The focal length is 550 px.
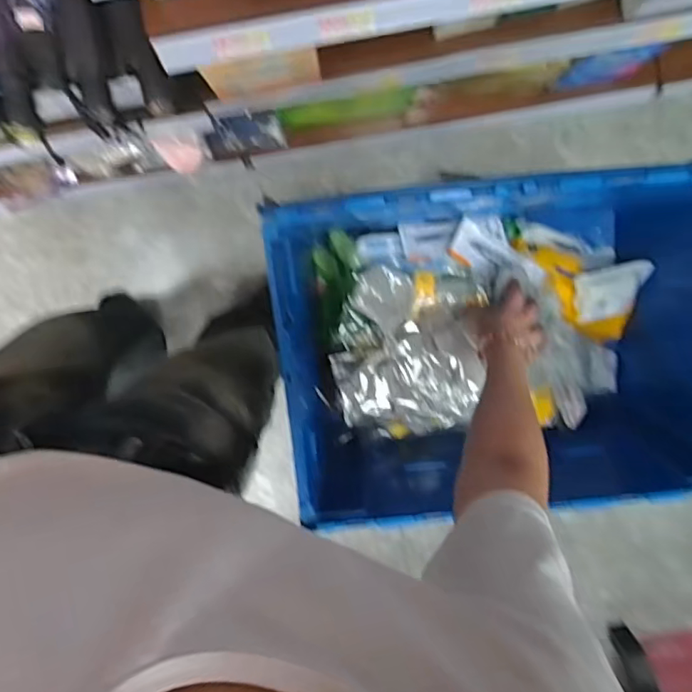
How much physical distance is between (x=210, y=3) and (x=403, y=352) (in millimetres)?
471

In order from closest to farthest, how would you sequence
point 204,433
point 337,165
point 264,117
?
point 204,433
point 264,117
point 337,165

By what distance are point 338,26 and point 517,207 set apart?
40.5cm

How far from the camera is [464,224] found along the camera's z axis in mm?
802

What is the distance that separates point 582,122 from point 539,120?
88mm

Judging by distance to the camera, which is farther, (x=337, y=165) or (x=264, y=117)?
(x=337, y=165)

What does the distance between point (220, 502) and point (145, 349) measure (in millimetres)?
909

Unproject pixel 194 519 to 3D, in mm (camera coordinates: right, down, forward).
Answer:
(-86, 99, 320)

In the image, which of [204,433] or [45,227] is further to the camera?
[45,227]

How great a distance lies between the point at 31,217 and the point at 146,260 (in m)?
0.269

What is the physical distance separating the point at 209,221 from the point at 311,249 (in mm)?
506

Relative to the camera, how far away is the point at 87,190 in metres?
1.295

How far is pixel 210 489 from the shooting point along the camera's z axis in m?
0.367

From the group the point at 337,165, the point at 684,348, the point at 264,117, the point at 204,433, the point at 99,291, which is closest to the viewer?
the point at 204,433

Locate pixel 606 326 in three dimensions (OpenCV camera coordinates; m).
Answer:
(0.431, -0.033, 0.912)

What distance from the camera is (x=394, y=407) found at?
809 millimetres

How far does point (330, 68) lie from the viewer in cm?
88.3

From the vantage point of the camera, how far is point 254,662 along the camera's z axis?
0.230 metres

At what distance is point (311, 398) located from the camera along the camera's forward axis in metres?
0.810

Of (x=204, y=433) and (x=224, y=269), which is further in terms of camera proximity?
(x=224, y=269)

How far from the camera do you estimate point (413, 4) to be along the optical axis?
604 mm

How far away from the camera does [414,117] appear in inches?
46.62

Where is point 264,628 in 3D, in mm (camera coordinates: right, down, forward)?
(-36, 124, 248)
